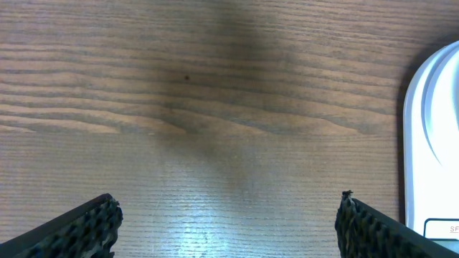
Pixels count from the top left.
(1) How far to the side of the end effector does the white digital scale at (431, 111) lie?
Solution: Right by 168 millimeters.
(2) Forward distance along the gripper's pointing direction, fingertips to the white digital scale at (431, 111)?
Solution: 109 millimeters.
